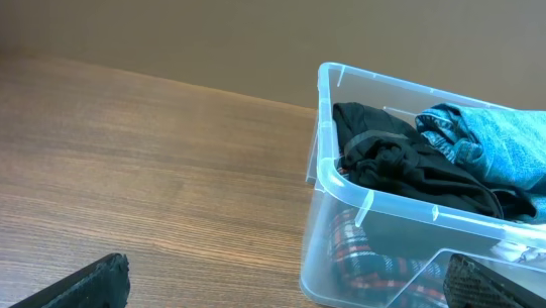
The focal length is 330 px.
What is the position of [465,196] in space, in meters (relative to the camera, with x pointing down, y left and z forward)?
(0.033, -0.152, 0.249)

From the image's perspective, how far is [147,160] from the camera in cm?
40.6

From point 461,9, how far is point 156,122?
51.1 centimetres

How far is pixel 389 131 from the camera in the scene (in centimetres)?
33.4

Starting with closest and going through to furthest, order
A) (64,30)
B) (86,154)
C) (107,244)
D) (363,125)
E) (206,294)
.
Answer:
1. (206,294)
2. (107,244)
3. (363,125)
4. (86,154)
5. (64,30)

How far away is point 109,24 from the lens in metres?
0.565

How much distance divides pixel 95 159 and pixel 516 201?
43.5 cm

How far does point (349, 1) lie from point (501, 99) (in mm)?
350

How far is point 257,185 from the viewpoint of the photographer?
0.403m

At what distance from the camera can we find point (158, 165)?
40.0 centimetres

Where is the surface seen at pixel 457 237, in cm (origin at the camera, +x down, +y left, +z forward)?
(5.6, -12.3, 21.0)

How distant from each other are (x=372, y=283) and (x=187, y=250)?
0.165m

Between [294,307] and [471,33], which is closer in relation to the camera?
[294,307]

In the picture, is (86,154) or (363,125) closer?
(363,125)

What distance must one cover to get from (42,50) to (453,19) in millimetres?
711

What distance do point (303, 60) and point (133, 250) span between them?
0.417 meters

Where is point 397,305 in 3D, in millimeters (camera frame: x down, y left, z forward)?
(128, -105, 270)

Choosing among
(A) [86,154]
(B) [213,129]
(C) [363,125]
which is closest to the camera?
(C) [363,125]

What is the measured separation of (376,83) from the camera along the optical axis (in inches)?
16.71

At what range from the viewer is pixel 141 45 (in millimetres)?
581

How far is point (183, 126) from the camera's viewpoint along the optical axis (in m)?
0.485

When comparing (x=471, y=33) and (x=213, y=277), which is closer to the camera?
(x=213, y=277)

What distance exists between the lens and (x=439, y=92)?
1.413 ft
